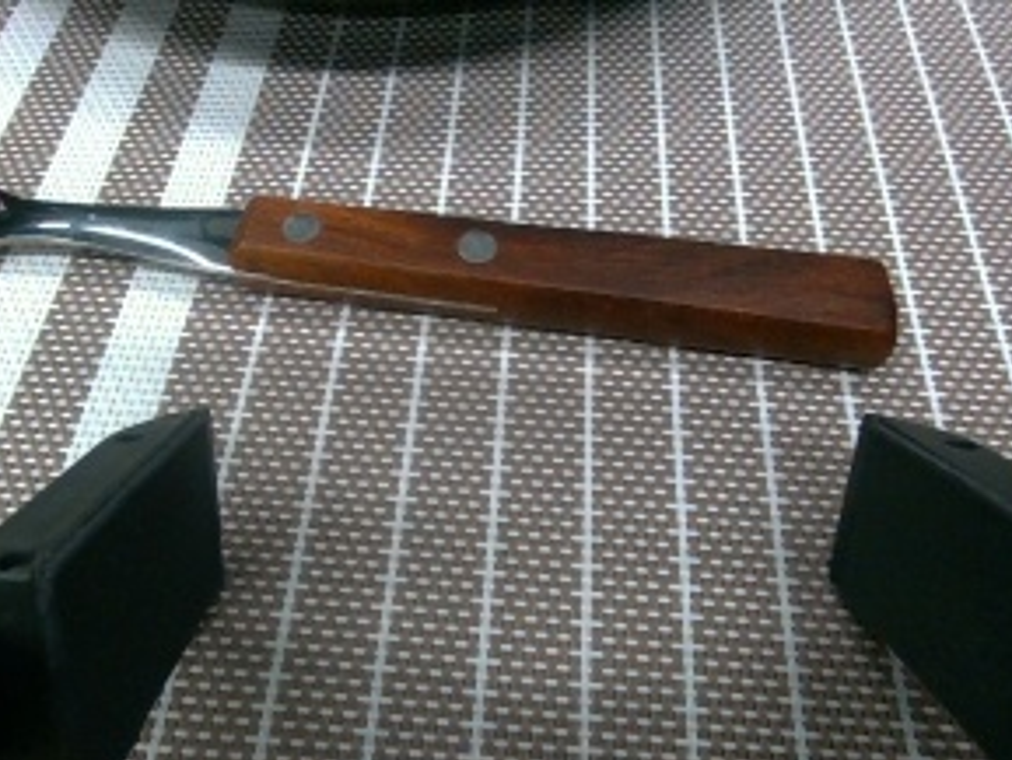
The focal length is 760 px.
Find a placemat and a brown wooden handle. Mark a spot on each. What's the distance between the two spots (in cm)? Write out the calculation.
Placemat: at (530, 646), depth ~ 9.6 cm
Brown wooden handle: at (733, 299), depth ~ 10.8 cm
Gap across the image ~ 5.5 cm
Depth gap = 10.8 - 9.6 = 1.2 cm
Straight-line distance = sqrt(gap across the image**2 + depth gap**2) = sqrt(5.5**2 + 1.2**2) = 5.6 cm
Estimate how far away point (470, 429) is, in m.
0.110
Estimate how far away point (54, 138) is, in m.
0.140
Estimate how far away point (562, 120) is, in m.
0.140
